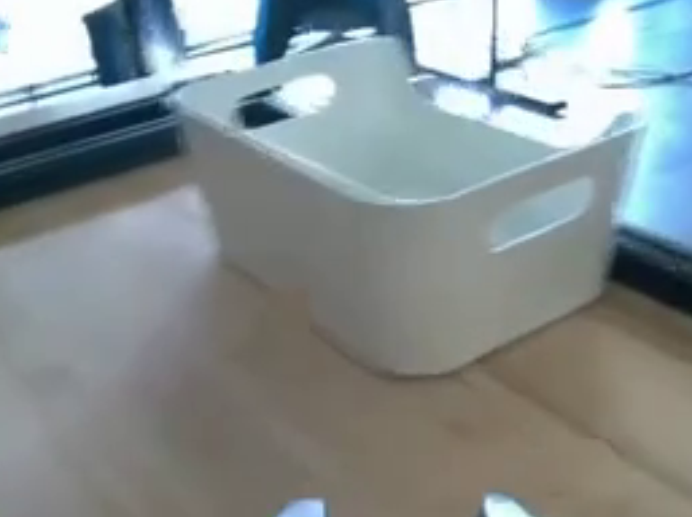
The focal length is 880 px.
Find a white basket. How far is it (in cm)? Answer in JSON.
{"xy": [402, 211], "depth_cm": 30.3}
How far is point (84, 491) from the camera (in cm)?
31.5
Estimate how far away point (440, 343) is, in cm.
34.5
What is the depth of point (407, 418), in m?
0.336
